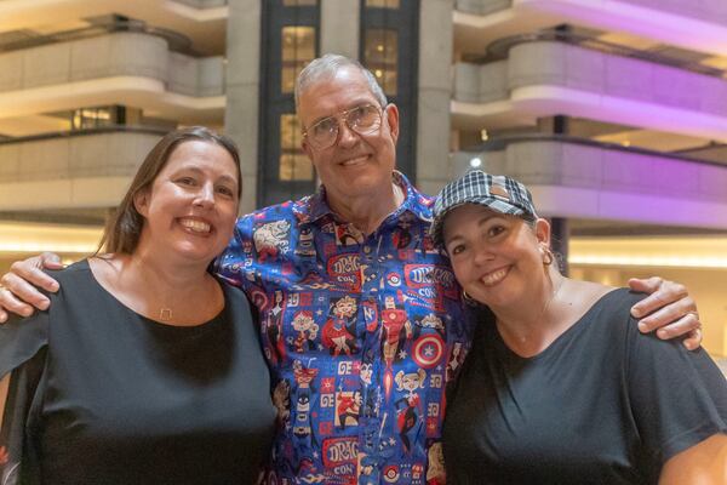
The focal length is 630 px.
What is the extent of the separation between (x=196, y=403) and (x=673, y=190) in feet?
41.7

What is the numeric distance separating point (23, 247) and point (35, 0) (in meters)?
5.02

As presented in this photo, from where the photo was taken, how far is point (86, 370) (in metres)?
1.88

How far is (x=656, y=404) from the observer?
171 cm

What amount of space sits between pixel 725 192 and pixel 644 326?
13.3 metres

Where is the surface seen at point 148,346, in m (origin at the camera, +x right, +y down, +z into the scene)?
(-0.67, 0.33, 1.99)

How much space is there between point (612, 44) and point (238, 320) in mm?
12386

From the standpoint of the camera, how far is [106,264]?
2.11 m

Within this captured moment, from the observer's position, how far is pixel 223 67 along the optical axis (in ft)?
43.6

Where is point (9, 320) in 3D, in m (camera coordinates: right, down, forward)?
(-1.02, 0.23, 1.83)

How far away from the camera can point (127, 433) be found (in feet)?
6.06

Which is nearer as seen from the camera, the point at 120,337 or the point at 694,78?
the point at 120,337

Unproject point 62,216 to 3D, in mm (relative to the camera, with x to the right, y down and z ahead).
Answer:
(-6542, -566, 13781)

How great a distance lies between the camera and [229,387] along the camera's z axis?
2057 mm

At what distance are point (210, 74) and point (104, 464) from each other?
41.0ft

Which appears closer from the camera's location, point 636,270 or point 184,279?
point 184,279

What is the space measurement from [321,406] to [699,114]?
42.8 ft

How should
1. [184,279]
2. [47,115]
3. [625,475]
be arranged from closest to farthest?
[625,475] < [184,279] < [47,115]

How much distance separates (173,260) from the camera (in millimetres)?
2029

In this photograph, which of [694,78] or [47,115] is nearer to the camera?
[694,78]

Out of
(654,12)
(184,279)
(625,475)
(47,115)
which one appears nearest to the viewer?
(625,475)

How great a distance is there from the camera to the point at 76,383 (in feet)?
6.10

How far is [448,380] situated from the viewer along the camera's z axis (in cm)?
226
